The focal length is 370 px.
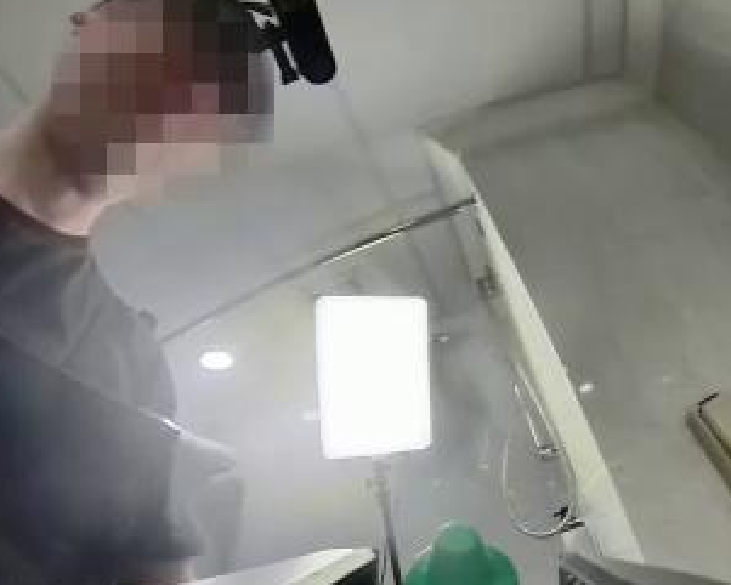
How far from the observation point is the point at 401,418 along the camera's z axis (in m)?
0.908

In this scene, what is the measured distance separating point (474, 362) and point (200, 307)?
983mm

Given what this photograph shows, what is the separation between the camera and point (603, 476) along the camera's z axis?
1.317 ft

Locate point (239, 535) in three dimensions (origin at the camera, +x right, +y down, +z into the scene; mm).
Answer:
(-570, 946, 1329)

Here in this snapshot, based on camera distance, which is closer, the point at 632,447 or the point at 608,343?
the point at 632,447

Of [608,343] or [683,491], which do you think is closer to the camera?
[683,491]

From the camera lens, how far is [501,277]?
2.971 feet

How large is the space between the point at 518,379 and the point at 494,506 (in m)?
0.382

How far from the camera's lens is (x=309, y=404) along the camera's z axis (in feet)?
4.906

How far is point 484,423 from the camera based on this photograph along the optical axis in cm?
101.3

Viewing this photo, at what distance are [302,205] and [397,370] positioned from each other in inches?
21.30

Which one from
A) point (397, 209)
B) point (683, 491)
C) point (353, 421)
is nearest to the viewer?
point (683, 491)

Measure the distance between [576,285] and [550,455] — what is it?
0.558m

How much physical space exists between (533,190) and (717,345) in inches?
19.65

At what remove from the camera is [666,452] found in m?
0.346

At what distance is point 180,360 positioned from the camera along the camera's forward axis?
1.517 metres

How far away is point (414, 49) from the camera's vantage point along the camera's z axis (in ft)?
2.635

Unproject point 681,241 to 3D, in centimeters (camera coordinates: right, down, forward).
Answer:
(55.9, -12.1, 51.8)

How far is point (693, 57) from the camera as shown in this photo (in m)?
0.581

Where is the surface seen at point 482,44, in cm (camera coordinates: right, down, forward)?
(23.7, -59.9, 79.1)

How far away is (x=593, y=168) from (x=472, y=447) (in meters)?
0.826

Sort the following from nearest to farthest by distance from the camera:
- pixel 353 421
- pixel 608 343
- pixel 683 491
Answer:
pixel 683 491
pixel 608 343
pixel 353 421

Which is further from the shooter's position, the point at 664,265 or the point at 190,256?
the point at 190,256
